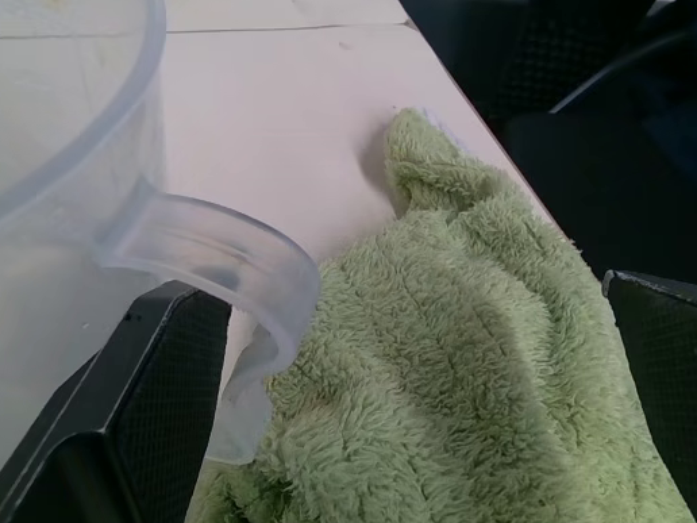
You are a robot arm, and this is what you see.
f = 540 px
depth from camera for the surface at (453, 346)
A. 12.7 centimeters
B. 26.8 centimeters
A
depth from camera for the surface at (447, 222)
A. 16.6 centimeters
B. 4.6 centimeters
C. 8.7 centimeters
A
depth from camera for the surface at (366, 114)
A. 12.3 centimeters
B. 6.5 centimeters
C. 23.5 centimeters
C
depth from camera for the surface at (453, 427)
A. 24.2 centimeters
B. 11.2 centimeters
B
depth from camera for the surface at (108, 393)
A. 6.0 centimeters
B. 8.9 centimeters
A
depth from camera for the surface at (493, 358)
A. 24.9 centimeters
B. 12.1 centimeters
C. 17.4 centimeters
B
